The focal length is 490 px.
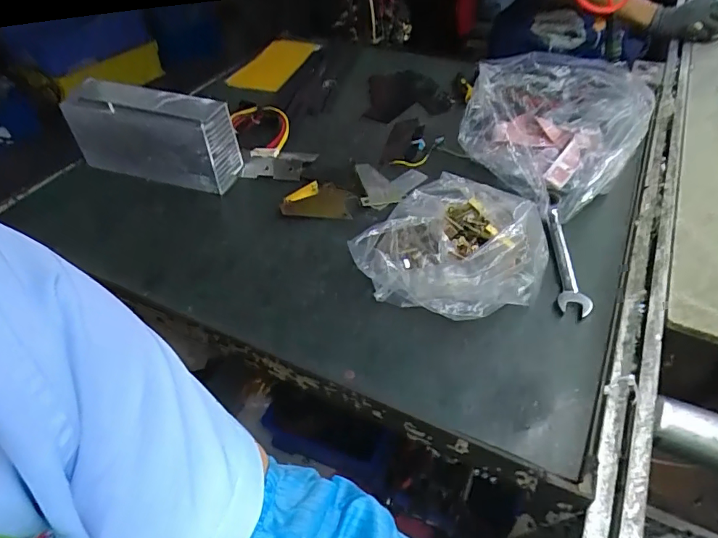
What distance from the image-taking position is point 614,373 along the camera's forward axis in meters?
0.453

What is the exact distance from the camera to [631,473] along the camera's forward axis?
1.282ft

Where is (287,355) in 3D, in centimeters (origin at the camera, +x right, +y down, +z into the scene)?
(-6.9, 8.4, 46.9)

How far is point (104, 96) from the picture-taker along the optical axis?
66.7 cm

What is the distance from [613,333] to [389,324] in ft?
0.723

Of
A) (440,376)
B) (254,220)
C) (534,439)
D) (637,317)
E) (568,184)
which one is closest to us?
(534,439)

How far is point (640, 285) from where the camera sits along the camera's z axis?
537 mm

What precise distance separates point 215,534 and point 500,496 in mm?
575

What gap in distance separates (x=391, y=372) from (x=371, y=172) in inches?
12.90

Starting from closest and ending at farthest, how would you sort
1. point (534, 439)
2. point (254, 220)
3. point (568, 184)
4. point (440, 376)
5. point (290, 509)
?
1. point (290, 509)
2. point (534, 439)
3. point (440, 376)
4. point (568, 184)
5. point (254, 220)

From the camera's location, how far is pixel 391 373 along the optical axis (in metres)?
0.457

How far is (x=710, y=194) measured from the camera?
62.2 centimetres

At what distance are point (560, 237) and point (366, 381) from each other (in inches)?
11.75

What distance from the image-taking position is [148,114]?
64.4cm

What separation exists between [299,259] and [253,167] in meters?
0.198

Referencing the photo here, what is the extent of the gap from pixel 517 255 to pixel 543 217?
0.165 metres

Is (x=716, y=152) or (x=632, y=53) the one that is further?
(x=632, y=53)

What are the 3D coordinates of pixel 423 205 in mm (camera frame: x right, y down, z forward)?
(77, -76, 583)

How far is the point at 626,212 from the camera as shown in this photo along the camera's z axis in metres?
0.591

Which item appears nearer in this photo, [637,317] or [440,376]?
[440,376]

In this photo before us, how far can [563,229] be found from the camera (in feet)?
1.927

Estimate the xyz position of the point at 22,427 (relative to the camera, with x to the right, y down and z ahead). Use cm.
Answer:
(-11.6, 5.4, 16.7)

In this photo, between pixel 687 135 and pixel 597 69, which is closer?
pixel 597 69
